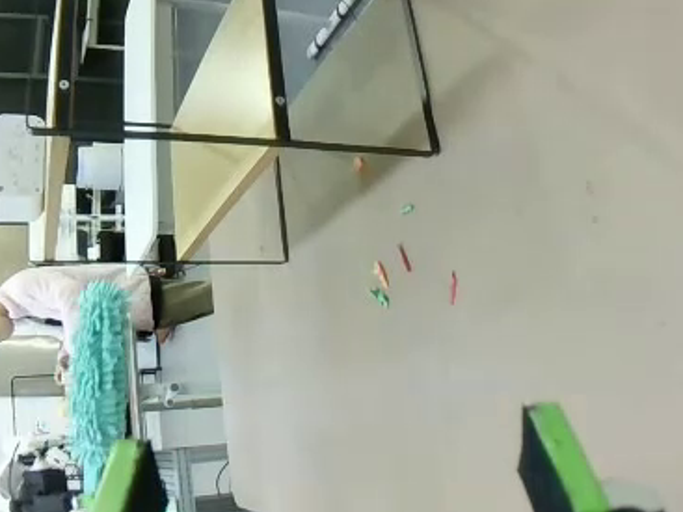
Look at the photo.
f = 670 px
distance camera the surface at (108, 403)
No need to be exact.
roughly 0.93m
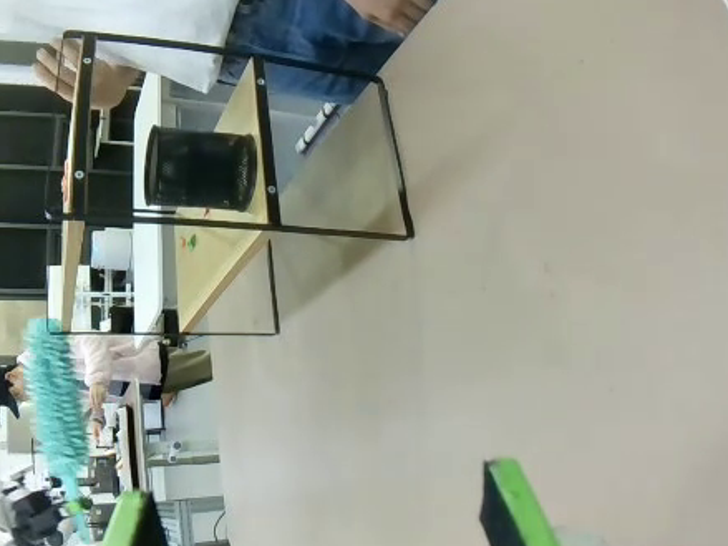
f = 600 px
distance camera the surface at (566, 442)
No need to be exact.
roughly 0.43m
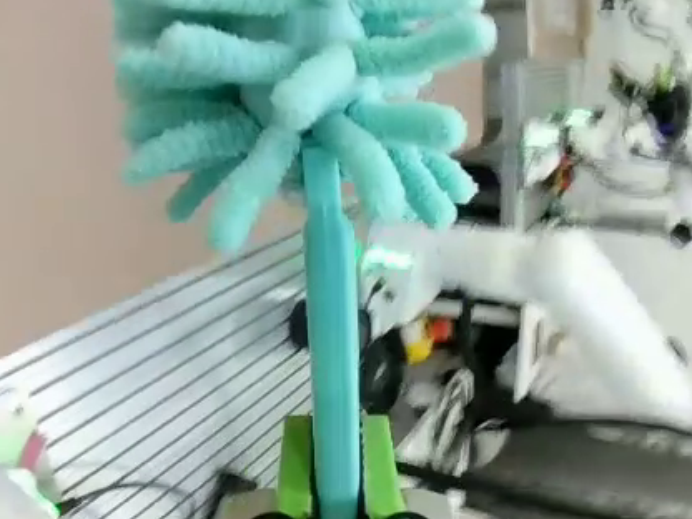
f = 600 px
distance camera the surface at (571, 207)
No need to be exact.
roughly 2.45m
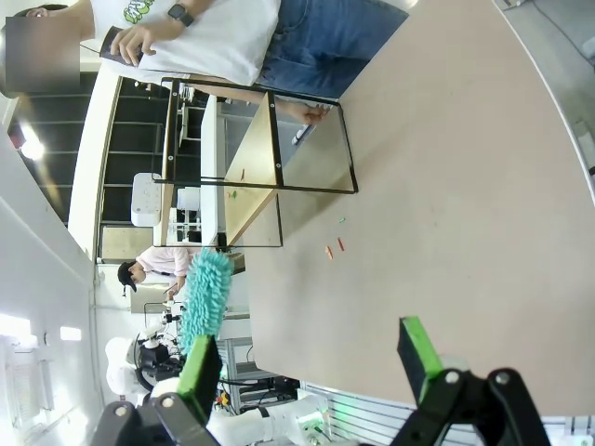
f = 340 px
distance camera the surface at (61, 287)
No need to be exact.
roughly 3.61m
